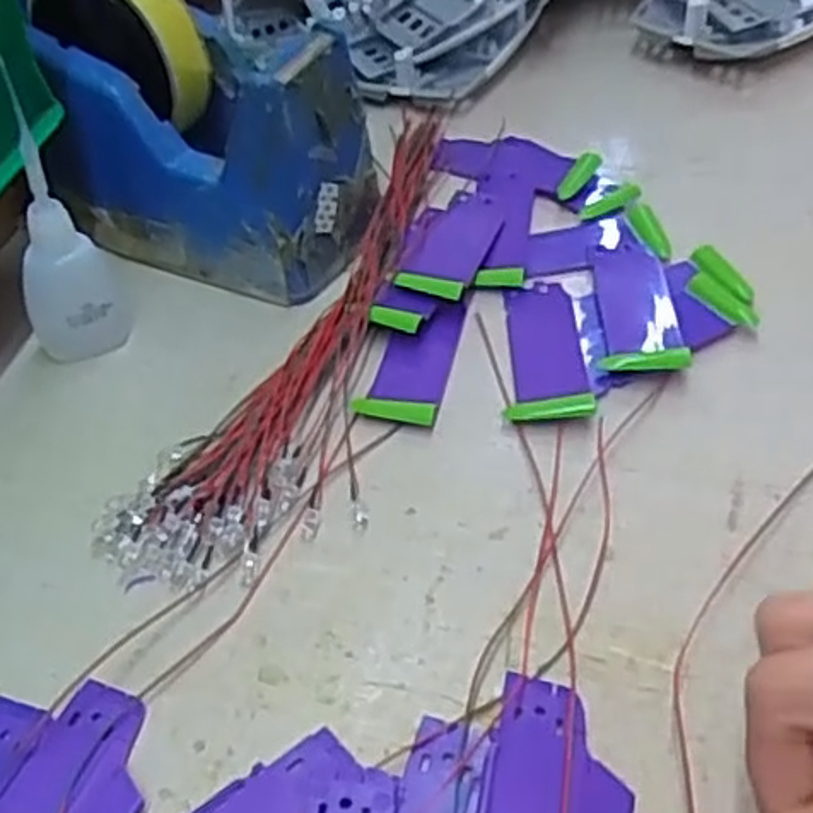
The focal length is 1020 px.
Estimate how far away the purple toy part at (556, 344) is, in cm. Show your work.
Edge pixels: (549, 283), (551, 421)
Real size ≈ 5.3 cm
Apparent size = √((551 − 549)² + (421 − 283)²) = 138 px
Depth = focal length × real size ÷ apparent size = 1020 × 5.3 ÷ 138 = 39.2 cm
